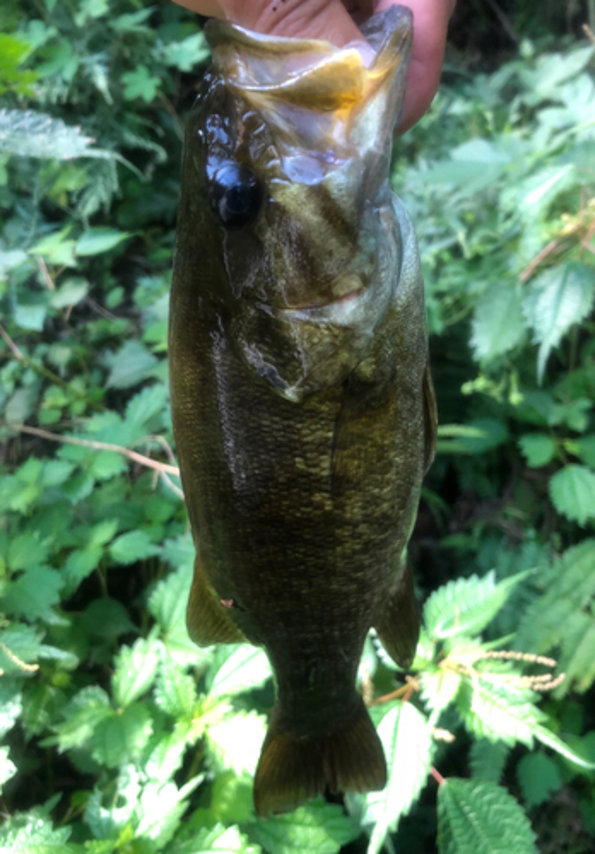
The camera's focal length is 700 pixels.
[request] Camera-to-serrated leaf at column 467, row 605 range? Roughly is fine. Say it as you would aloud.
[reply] twelve inches
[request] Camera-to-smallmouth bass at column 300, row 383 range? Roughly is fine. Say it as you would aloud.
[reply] eight inches
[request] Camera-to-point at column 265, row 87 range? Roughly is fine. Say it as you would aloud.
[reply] seven inches
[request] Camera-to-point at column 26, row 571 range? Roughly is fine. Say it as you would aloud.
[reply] thirteen inches
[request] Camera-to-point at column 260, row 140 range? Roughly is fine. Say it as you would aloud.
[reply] seven inches
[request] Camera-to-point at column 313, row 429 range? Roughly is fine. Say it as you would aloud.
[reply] eight inches
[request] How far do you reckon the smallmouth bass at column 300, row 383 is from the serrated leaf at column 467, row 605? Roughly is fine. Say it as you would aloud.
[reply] six inches
